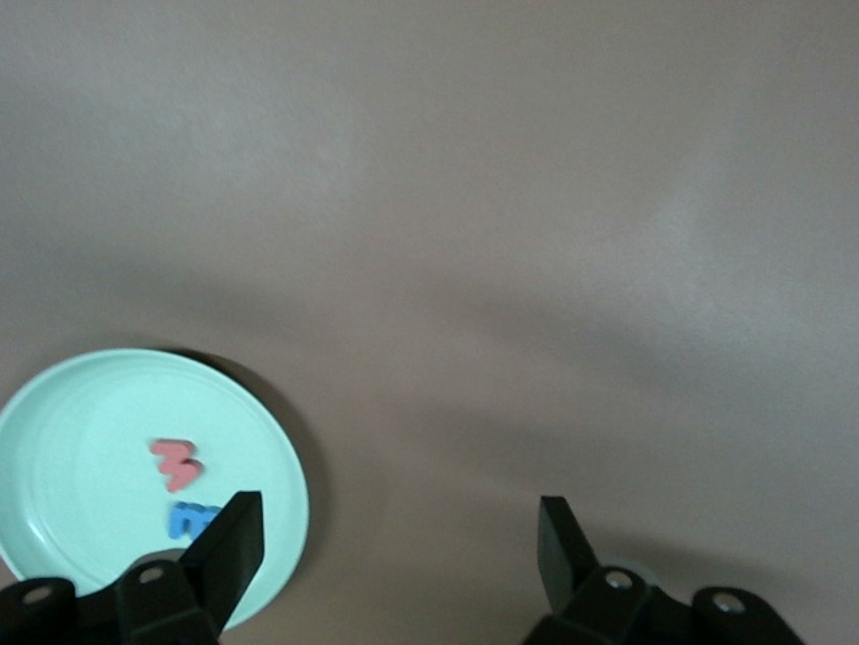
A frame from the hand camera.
To bring the tool in line with the pale green plastic plate at pixel 87,503, nudge it left.
Measured along the approach axis, the fingertips are short of the pale green plastic plate at pixel 87,503 by 6.9 in.
